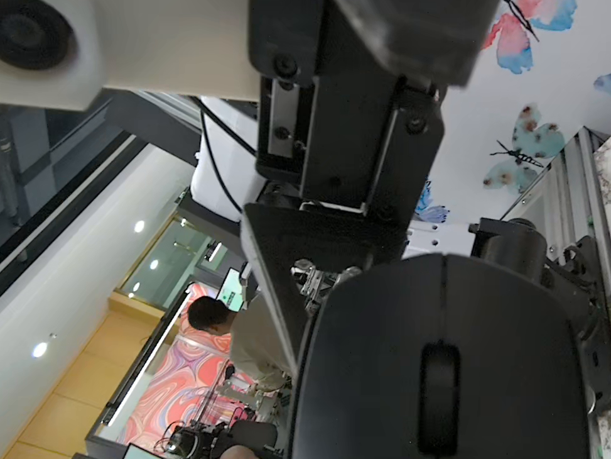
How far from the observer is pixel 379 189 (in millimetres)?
155

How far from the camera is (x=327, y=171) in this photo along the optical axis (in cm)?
15.9

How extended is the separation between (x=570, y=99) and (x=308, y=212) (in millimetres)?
540

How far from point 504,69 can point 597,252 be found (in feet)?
0.901

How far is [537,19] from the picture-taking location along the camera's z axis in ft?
1.635

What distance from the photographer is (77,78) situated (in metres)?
0.138

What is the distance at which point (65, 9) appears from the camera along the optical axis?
129 millimetres

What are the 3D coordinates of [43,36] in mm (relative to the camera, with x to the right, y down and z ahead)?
(-62, -44, 132)

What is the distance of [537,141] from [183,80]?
0.590 metres

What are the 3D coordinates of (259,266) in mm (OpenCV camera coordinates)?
(-15, 13, 161)

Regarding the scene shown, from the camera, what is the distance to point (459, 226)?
0.733m

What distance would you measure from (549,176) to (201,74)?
0.591m

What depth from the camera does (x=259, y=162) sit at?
0.167 meters

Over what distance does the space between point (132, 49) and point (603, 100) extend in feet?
1.971

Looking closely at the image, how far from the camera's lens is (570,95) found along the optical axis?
20.81 inches

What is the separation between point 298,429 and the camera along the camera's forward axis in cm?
7.2

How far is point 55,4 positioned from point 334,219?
9.3 cm

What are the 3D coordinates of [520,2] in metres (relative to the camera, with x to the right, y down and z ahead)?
(0.266, -0.265, 0.497)
